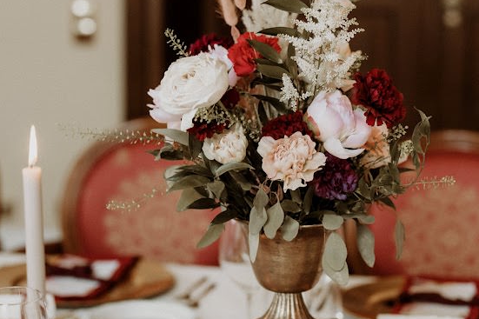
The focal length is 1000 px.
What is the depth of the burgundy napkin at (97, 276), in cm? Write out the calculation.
Edge pixels: (45, 261), (135, 264)
Physical size ≈ 15.9 cm
Size in pixels = √((135 − 45)² + (264 − 261)²) = 90 px
Distance = focal length × physical size / size in pixels = 1000 × 15.9 / 90 = 176.7 cm
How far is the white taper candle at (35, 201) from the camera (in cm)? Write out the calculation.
Edge pixels: (31, 125), (38, 293)
Physical size ≈ 19.7 cm
Size in pixels = √((38 − 31)² + (293 − 125)²) = 168 px
Distance = focal length × physical size / size in pixels = 1000 × 19.7 / 168 = 117.3 cm
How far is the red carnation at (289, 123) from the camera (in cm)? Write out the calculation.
Edge pixels: (261, 129), (306, 123)
Physical size ≈ 4.9 cm
Size in pixels = √((306 − 261)² + (129 − 123)²) = 45 px
Distance = focal length × physical size / size in pixels = 1000 × 4.9 / 45 = 108.9 cm
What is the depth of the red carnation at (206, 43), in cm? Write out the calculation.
Edge pixels: (187, 49), (228, 42)
Physical size ≈ 4.9 cm
Size in pixels = √((228 − 187)² + (49 − 42)²) = 42 px
Distance = focal length × physical size / size in pixels = 1000 × 4.9 / 42 = 116.7 cm
